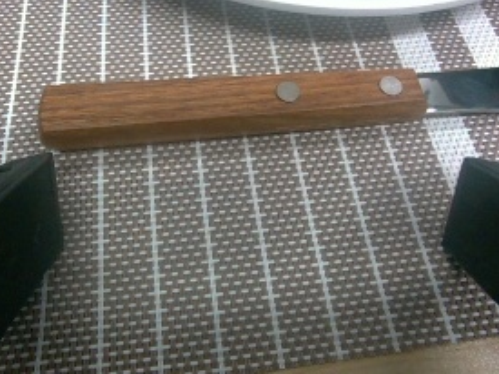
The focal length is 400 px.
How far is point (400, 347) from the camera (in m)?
0.09
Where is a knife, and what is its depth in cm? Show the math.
Position in the image: (231, 106)
Edge pixels: (318, 74), (321, 128)
Size in pixels = √((321 - 318)² + (128 - 74)²) = 54 px
True size ≈ 1.4 cm
Distance = focal length · true size / size in pixels = 400 · 1.4 / 54 = 10.4 cm
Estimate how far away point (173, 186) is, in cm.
10.1
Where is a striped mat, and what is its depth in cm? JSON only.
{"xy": [195, 256], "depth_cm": 9.4}
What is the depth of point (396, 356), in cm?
8.5
